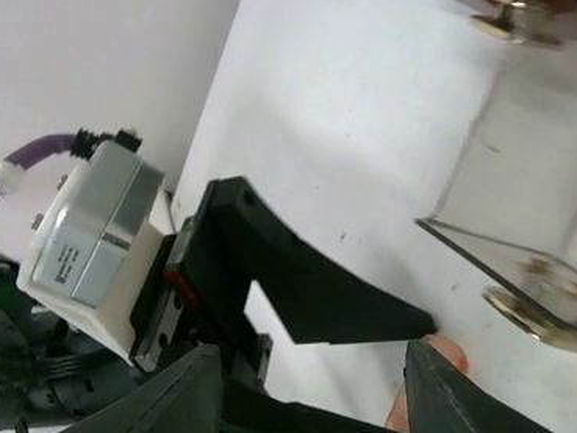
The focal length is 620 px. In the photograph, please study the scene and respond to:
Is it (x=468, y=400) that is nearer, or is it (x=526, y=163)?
(x=468, y=400)

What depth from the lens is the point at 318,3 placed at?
0.549 metres

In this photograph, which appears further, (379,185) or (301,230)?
(301,230)

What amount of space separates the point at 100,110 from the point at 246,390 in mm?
842

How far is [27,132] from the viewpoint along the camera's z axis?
3.198ft

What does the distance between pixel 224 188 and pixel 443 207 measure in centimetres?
11.4

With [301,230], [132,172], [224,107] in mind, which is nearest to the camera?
[132,172]

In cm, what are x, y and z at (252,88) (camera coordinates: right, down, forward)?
(-3.7, -13.4, 67.2)

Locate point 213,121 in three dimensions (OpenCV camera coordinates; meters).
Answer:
(-0.092, -0.117, 0.791)

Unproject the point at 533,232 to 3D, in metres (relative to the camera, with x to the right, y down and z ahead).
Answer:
(0.103, 0.006, 0.252)

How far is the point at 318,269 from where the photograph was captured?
11.23 inches

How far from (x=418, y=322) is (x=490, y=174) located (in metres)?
0.079

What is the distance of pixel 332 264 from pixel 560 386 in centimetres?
11.4

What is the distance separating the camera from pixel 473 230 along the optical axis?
0.288 metres

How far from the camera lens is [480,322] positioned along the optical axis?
0.268m

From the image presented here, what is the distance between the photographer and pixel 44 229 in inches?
8.04

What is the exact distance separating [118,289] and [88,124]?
0.822m

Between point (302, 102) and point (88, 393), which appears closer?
point (88, 393)

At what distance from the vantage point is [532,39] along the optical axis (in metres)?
0.277

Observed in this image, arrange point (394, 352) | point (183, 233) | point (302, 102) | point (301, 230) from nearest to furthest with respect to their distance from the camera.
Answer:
point (183, 233)
point (394, 352)
point (301, 230)
point (302, 102)

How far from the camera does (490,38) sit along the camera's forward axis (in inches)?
12.27

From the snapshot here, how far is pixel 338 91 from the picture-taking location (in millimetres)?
466

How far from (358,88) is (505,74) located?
0.153m
